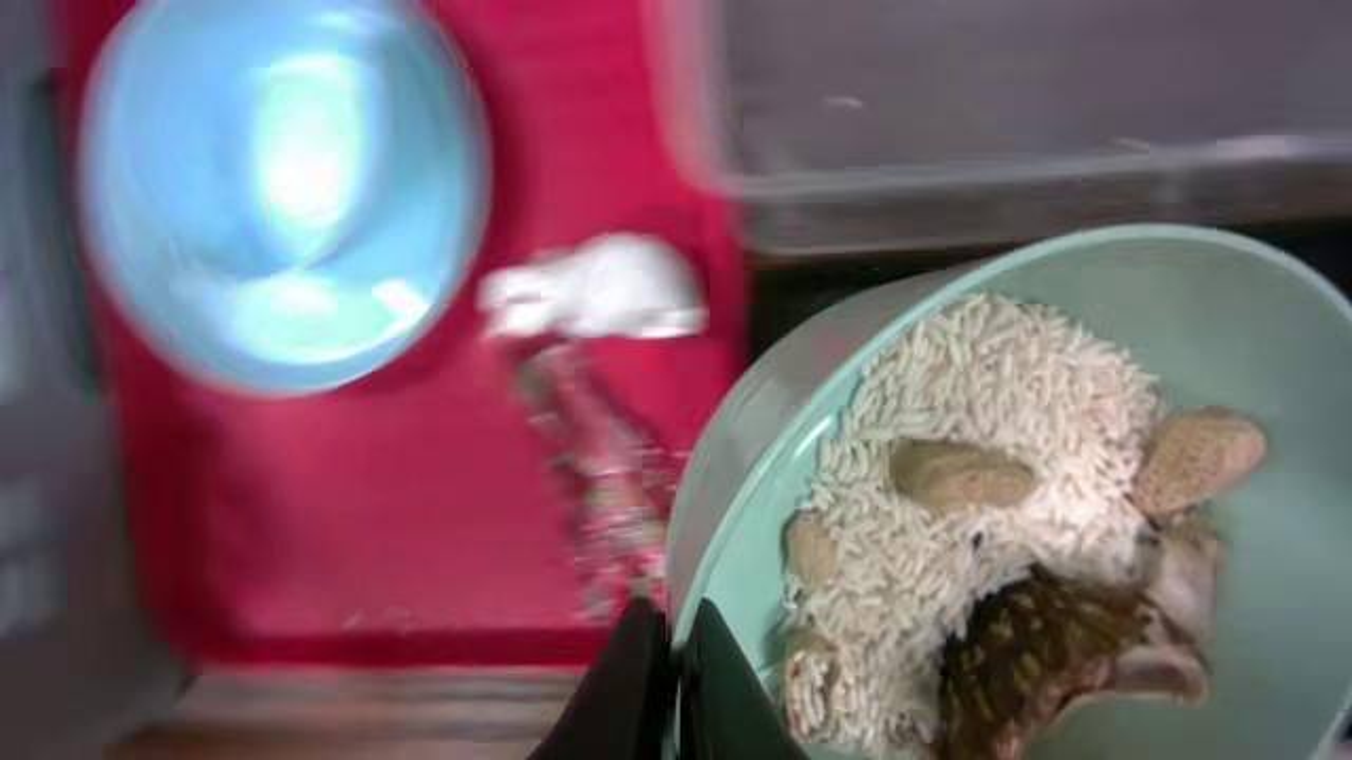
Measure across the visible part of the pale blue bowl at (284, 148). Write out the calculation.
Physical size: about 19.1 cm
Edge pixels: (81, 197), (486, 197)
Size in pixels = 486 - 81 = 405 px
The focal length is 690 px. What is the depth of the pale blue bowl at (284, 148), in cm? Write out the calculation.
Distance from the camera = focal length * physical size / size in pixels = 690 * 19.1 / 405 = 32.5 cm
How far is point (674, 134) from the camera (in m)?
0.29
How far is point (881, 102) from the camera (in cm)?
28.3
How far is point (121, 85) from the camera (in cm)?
30.1
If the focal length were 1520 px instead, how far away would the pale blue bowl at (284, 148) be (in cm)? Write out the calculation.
Distance from the camera = focal length * physical size / size in pixels = 1520 * 19.1 / 405 = 71.7 cm
